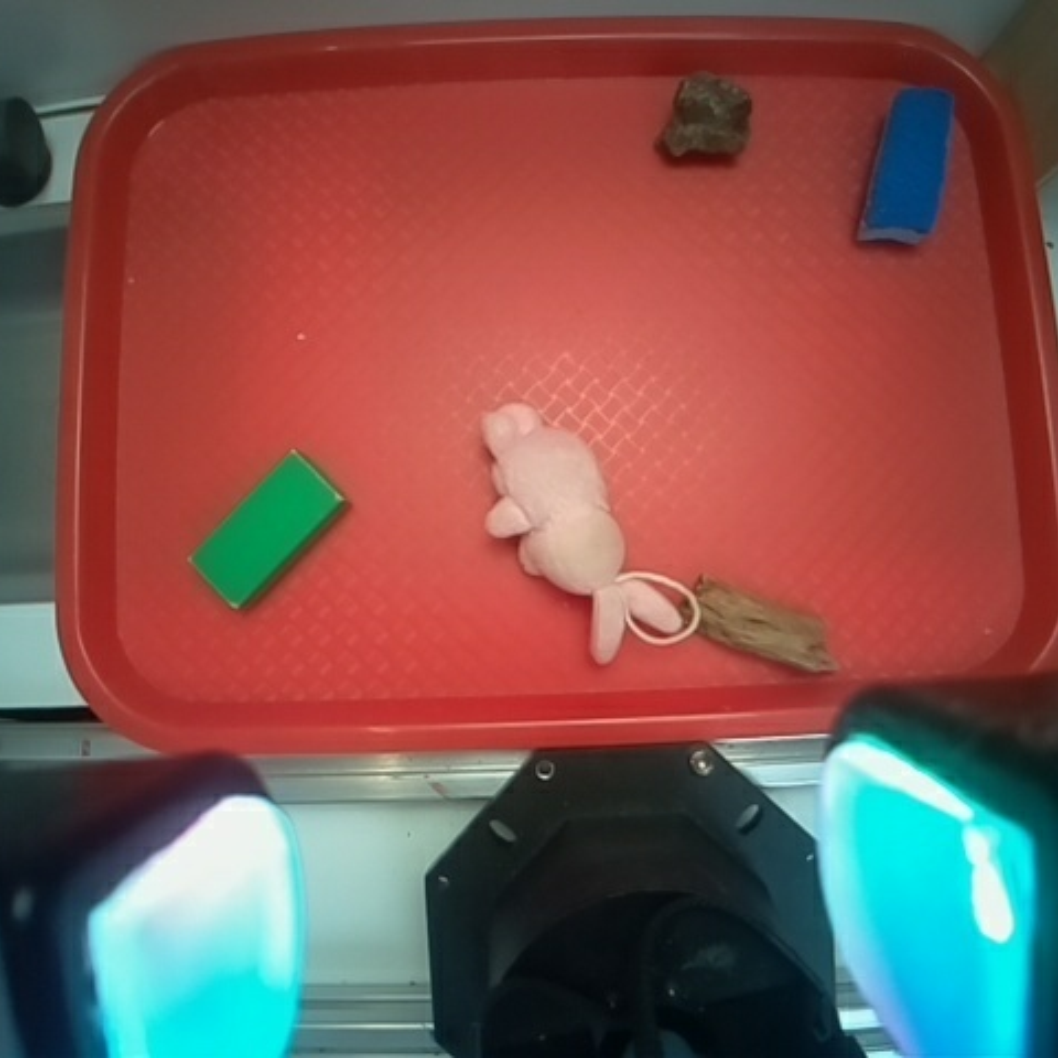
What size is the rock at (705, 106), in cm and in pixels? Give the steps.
Physical size ≈ 3.7 cm
Edge pixels: (705, 73), (705, 157)
Size in the image = 157 - 73 = 84 px
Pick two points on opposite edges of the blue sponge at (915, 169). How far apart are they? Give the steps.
Physical size ≈ 3.0 cm
Edge pixels: (875, 160), (944, 176)
Size in the image = sqrt((944 - 875)^2 + (176 - 160)^2) = 71 px
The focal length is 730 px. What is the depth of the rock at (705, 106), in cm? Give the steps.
Distance from the camera = focal length * physical size / size in the image = 730 * 3.7 / 84 = 32.2 cm
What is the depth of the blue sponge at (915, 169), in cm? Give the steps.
Distance from the camera = focal length * physical size / size in the image = 730 * 3.0 / 71 = 30.8 cm
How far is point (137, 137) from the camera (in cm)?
30.7
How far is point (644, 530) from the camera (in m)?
0.296
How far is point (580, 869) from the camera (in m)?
0.232
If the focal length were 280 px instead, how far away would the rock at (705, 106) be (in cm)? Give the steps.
Distance from the camera = focal length * physical size / size in the image = 280 * 3.7 / 84 = 12.3 cm
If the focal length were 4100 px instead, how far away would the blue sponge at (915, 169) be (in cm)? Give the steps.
Distance from the camera = focal length * physical size / size in the image = 4100 * 3.0 / 71 = 173.2 cm
